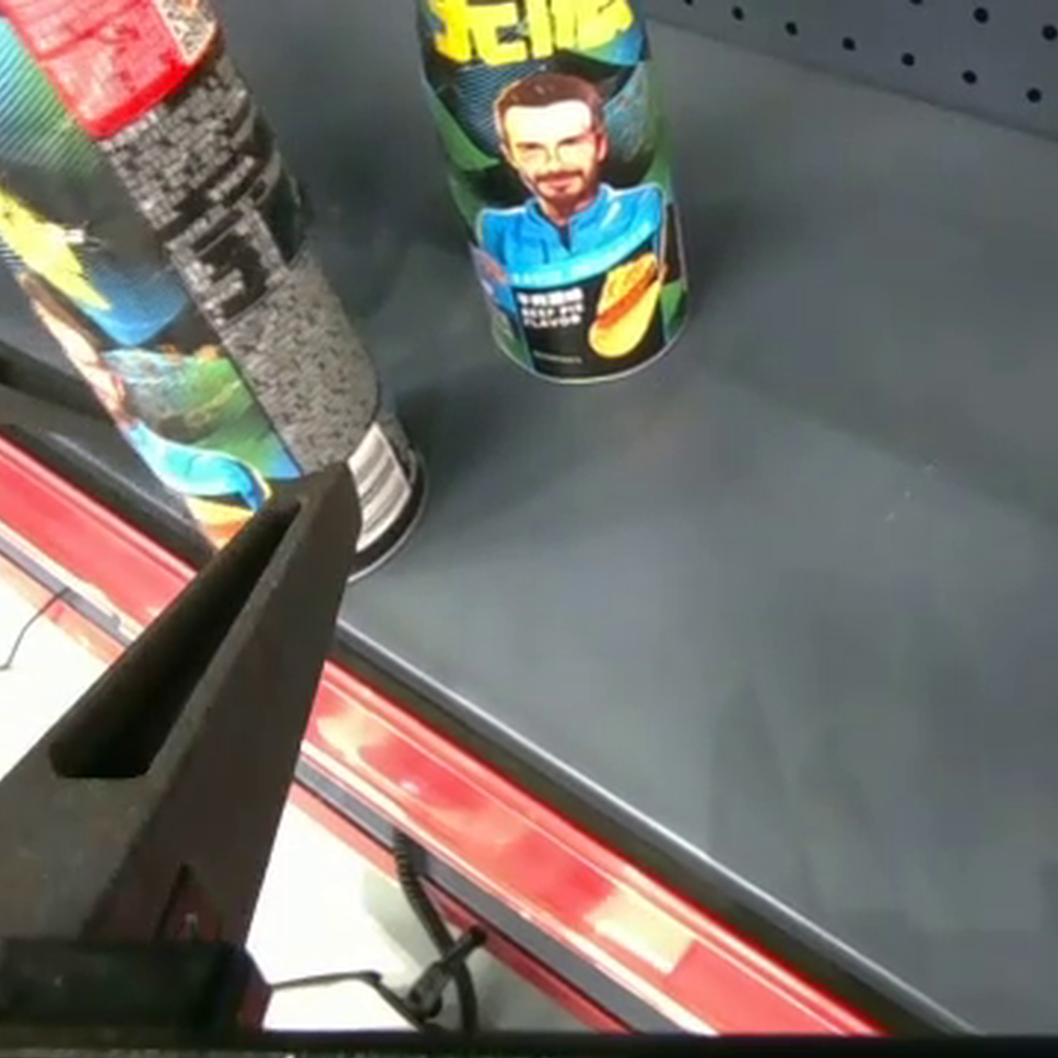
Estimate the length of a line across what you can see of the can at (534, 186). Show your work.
Real size: about 5.9 cm
Endpoints: (454, 200), (669, 164)
Size in pixels = sqrt((669 - 454)^2 + (200 - 164)^2) = 218 px
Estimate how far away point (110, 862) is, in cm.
6.5
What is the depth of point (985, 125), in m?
0.344
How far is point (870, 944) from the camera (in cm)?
19.7
